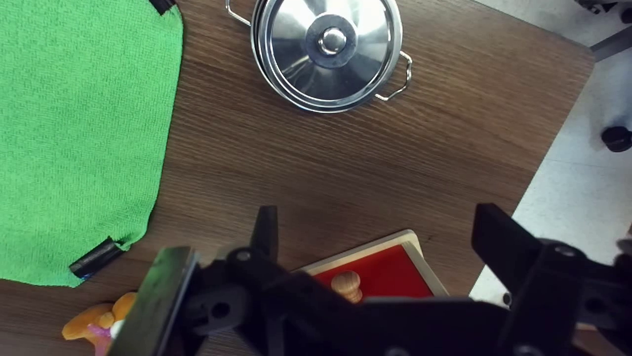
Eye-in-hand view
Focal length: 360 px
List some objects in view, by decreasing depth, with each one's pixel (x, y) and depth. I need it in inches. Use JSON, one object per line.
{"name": "red wooden box", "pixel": [394, 265], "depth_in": 12.3}
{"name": "orange plush toy", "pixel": [99, 324], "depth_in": 12.2}
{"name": "green cloth", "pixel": [89, 87], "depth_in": 11.0}
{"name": "silver metal pot", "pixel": [320, 56], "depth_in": 9.8}

